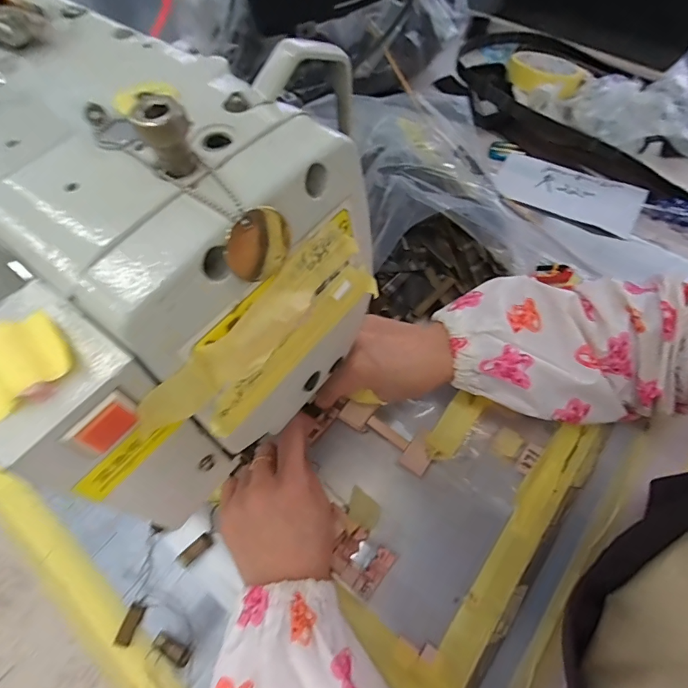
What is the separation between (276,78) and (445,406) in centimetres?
27.4

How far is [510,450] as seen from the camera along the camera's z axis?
348mm

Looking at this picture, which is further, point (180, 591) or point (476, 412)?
point (476, 412)

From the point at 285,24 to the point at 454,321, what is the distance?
0.303 m

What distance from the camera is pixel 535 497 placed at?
1.076ft

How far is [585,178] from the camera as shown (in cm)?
50.5

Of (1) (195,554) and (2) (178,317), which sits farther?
(1) (195,554)

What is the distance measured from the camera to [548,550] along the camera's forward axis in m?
0.310

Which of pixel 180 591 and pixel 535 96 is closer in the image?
pixel 180 591

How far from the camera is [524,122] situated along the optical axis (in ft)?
1.697

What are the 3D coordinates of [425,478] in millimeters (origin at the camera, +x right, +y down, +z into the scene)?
(65, 107, 340)

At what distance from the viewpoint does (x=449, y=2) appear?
0.555 meters

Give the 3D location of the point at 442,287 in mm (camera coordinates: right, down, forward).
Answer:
(95, -55, 411)

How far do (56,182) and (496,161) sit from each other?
51.8 centimetres

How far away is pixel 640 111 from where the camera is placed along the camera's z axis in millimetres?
523

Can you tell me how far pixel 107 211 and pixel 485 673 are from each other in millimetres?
337

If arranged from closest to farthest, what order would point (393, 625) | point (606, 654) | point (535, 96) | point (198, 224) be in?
point (198, 224)
point (606, 654)
point (393, 625)
point (535, 96)

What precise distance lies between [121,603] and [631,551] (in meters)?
0.344

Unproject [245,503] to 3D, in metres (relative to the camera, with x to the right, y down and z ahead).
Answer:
(-0.067, 0.109, 0.289)

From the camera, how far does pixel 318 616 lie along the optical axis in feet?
0.826

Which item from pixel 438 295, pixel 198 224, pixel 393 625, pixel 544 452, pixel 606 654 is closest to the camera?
pixel 198 224

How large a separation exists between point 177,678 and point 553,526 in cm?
28.3

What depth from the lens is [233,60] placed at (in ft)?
1.863
